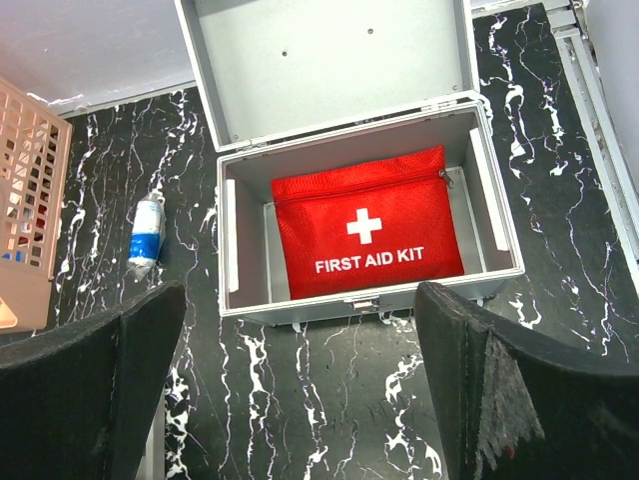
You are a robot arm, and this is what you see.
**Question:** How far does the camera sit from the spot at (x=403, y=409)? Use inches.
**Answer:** 15.6 inches.

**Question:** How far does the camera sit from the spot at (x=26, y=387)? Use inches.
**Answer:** 2.6 inches.

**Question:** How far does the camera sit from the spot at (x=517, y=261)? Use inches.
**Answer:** 11.7 inches.

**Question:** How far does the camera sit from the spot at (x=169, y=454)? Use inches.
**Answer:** 17.2 inches.

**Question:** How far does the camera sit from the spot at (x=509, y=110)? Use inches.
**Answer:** 18.1 inches.

